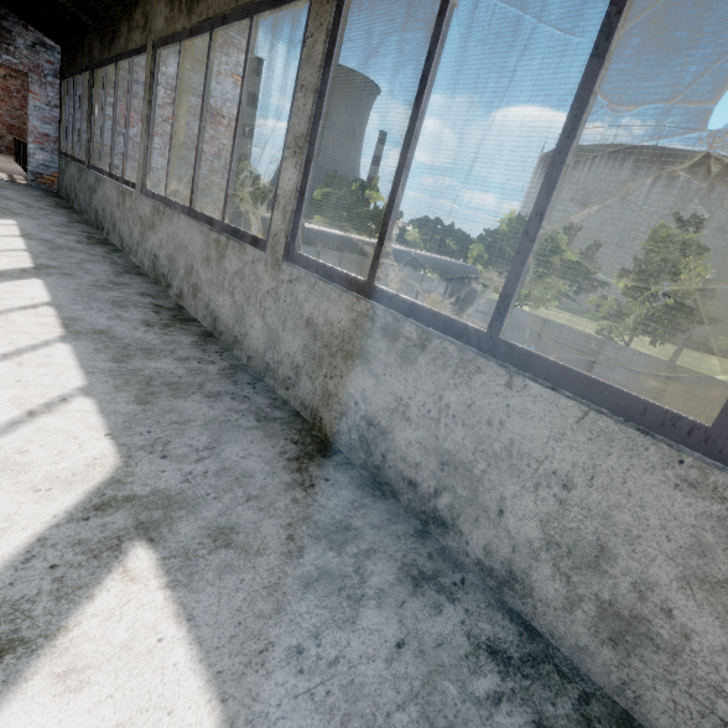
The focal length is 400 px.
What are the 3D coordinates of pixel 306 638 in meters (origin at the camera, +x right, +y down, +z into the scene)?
(-0.17, 0.80, 1.18)

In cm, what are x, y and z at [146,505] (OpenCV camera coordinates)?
(-80, 52, 147)

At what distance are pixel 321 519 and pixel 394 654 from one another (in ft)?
1.83

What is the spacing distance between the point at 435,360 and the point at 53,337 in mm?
2390

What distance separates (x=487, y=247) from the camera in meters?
23.3

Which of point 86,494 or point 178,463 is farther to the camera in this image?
point 178,463

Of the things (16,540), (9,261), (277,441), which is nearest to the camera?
(16,540)

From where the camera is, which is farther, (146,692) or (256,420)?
(256,420)

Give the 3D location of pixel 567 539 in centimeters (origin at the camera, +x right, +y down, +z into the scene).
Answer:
(68, 58, 133)

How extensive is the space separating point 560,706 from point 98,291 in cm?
406

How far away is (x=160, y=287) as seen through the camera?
4086mm

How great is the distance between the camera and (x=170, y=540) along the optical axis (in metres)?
1.36

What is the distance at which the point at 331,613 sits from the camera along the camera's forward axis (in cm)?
127

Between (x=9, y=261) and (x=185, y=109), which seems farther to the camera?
(x=185, y=109)

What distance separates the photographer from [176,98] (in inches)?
146

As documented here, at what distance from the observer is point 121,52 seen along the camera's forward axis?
16.0 feet

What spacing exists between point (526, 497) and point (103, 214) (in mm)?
6867

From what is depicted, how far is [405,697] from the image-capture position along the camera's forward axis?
110cm

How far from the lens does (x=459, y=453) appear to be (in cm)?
161

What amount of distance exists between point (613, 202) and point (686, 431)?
88.6 m

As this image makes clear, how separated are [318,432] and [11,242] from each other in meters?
4.37

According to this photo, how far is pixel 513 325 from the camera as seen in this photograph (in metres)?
22.0

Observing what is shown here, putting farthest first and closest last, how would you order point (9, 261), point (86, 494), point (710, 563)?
point (9, 261) → point (86, 494) → point (710, 563)
